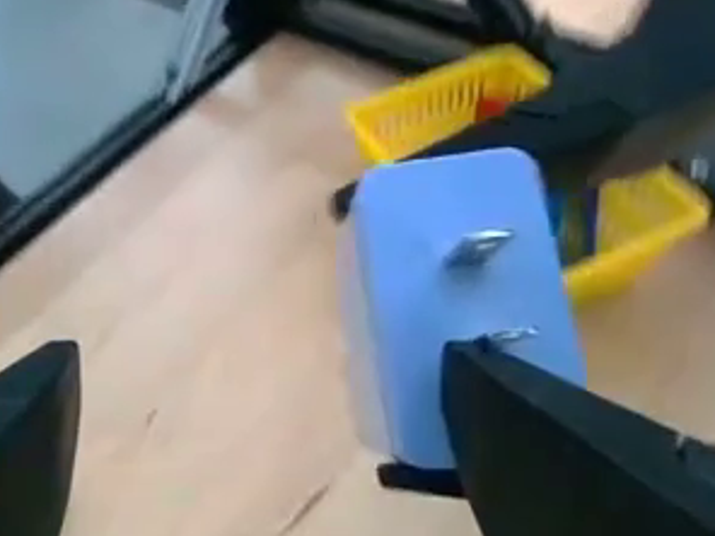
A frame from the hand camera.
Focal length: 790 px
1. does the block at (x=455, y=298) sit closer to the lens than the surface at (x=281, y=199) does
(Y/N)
Y
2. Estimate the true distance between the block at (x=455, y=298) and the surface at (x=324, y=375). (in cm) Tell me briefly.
They're about 29.3 cm apart.
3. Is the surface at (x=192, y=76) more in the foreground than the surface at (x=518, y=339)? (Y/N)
N
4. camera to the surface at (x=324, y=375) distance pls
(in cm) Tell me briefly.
Close to 39.9 cm.
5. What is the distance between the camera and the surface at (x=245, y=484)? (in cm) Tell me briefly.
36.1 cm or so.
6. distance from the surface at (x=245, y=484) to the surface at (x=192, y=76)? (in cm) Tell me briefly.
~29.8 cm
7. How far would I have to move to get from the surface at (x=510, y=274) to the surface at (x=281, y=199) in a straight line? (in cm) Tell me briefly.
It comes to 37.1 cm.
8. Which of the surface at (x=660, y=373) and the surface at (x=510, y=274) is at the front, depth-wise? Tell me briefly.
The surface at (x=510, y=274) sits closer.
